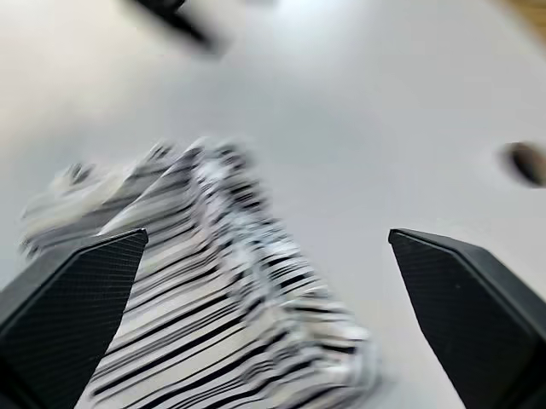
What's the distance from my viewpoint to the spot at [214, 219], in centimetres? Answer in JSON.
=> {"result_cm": 21.1}
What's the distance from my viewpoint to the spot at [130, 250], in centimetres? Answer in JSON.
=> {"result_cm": 8.9}
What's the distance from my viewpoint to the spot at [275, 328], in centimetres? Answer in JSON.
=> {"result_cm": 17.9}
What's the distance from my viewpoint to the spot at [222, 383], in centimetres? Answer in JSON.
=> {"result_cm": 17.0}
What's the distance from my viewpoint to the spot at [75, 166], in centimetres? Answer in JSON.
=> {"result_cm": 23.6}
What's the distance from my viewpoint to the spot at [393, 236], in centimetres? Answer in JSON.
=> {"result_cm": 9.8}
